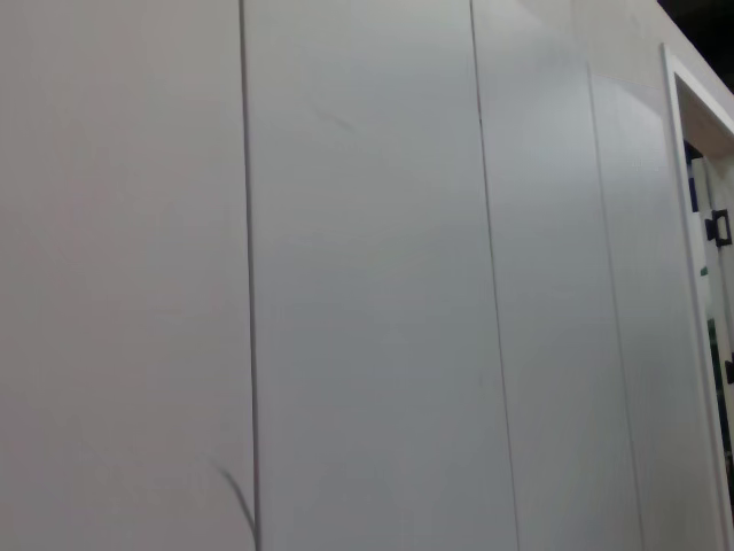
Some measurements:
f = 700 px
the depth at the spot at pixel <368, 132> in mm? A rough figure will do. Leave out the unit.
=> 645
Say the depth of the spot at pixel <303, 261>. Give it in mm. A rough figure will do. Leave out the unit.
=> 562
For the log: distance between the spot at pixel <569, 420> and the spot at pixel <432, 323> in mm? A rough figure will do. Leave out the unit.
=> 317
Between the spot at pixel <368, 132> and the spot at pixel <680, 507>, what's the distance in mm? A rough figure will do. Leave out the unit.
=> 918
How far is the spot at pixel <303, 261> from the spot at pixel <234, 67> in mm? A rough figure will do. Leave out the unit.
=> 157
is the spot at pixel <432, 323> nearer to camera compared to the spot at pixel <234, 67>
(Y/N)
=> N.
